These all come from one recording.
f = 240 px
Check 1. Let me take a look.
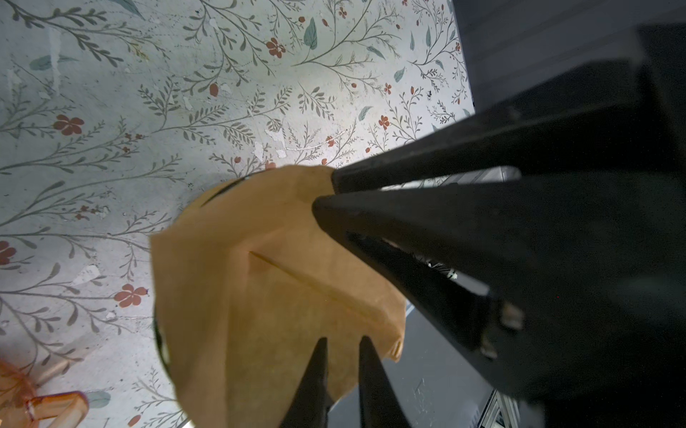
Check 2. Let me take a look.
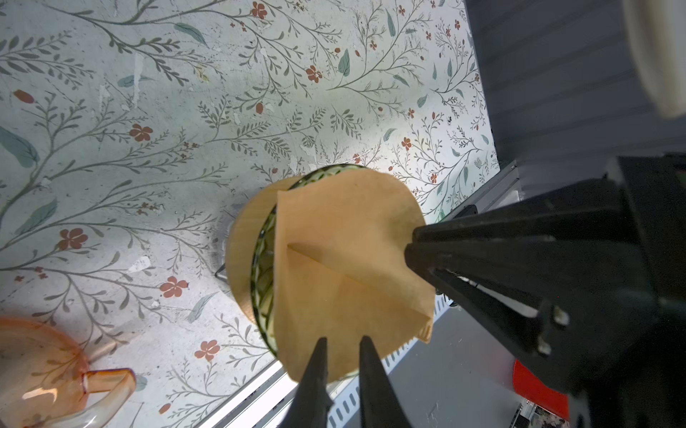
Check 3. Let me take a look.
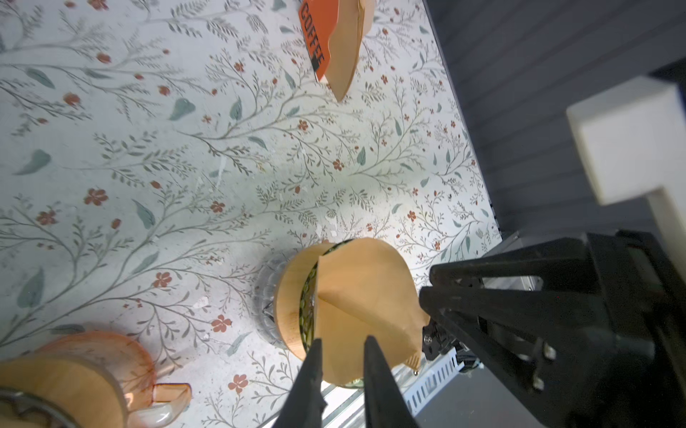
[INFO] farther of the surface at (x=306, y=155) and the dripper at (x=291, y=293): the surface at (x=306, y=155)
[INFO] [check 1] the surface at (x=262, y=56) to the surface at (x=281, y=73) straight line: 0.022 m
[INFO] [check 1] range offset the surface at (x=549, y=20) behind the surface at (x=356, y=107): 0.094 m
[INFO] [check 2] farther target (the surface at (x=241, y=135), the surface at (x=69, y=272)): the surface at (x=241, y=135)
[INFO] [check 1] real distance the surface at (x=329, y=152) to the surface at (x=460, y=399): 0.530 m
